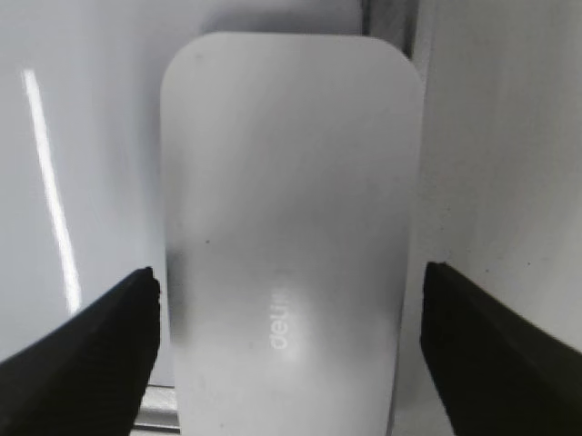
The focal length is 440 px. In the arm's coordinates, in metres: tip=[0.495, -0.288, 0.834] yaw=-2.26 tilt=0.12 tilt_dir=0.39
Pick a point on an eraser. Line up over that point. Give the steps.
Eraser: pixel (286, 236)
Spot straight below the gripper: (288, 294)
Offset right in the image: about 0.000 m
Offset up in the image: about 0.021 m
Image right, in the arm's axes = (cos(yaw), sin(yaw)) = (cos(-2.26), sin(-2.26)) = (-0.636, -0.772)
Image up, in the arm's axes = (-sin(yaw), cos(yaw)) = (0.772, -0.636)
Move = offset right * image right + offset up * image up = 0.000 * (-0.636, -0.772) + 0.021 * (0.772, -0.636) = (0.016, -0.013) m
Goal = tip + move = (0.495, -0.288) + (0.016, -0.013) = (0.511, -0.301) m
Length of the move = sqrt(0.016^2 + (-0.013)^2) = 0.021 m
Lined up already (within 0.02 m)? 0.021 >= 0.02, so no
